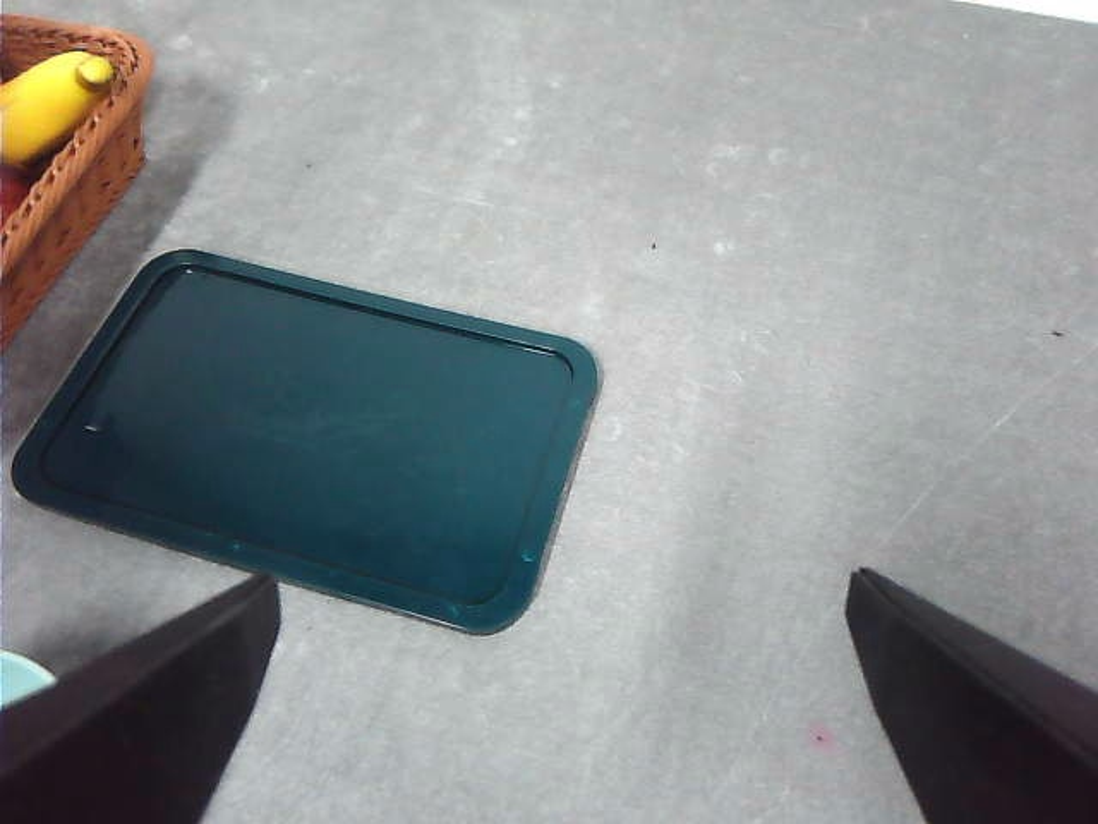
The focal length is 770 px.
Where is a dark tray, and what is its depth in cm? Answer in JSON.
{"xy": [318, 431], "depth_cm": 39.9}
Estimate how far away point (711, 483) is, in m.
0.387
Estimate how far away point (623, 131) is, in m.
0.512
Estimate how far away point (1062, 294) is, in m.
0.444
